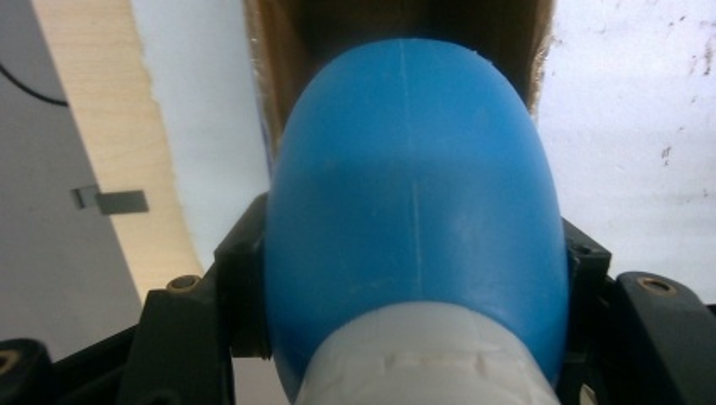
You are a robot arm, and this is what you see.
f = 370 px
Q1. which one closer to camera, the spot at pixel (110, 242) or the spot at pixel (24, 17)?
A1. the spot at pixel (24, 17)

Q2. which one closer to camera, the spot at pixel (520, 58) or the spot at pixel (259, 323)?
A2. the spot at pixel (259, 323)

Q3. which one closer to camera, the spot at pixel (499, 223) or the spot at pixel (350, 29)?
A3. the spot at pixel (499, 223)

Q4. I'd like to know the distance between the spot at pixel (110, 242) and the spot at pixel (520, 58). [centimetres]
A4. 122.7 centimetres

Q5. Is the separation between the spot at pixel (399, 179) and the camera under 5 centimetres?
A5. no

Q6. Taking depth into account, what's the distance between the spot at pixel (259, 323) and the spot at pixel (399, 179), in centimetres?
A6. 4.3 centimetres

